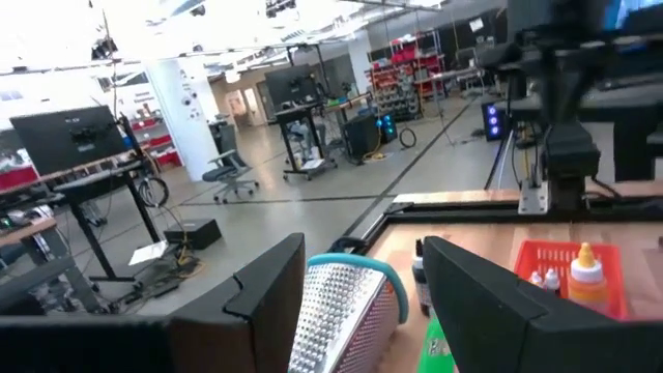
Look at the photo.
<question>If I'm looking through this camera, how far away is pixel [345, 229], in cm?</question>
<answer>290 centimeters.</answer>
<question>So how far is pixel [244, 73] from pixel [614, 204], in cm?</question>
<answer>I'd say 574 centimeters.</answer>
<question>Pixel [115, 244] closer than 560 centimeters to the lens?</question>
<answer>yep</answer>
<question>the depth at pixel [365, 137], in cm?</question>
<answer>Close to 493 centimeters.</answer>
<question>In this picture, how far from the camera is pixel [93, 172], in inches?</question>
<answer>The depth is 113 inches.</answer>
